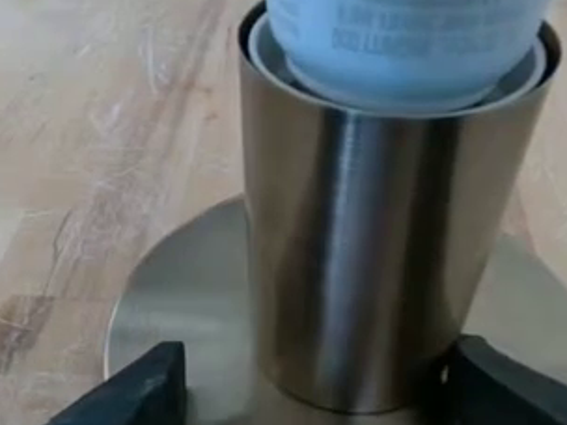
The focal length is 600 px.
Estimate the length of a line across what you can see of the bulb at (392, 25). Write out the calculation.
True span ≈ 3.0 cm
Opposite edges: (271, 25), (539, 25)
Apparent span = 539 - 271 = 268 px
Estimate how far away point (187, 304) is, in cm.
12.1
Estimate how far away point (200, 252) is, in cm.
13.1
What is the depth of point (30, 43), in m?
0.23
